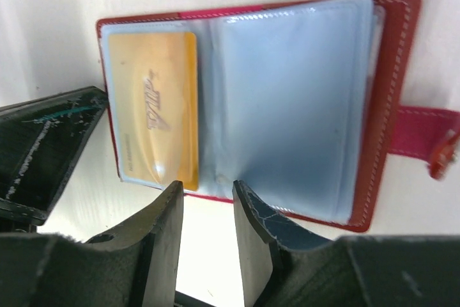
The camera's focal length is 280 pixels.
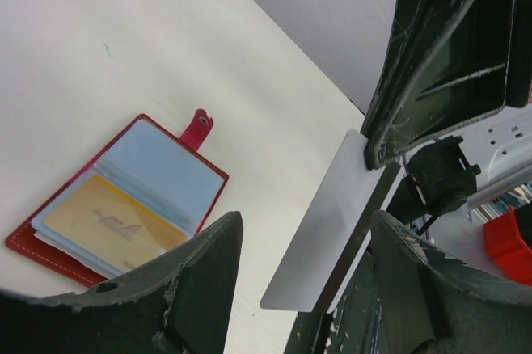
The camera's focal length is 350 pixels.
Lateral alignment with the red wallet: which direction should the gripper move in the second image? left
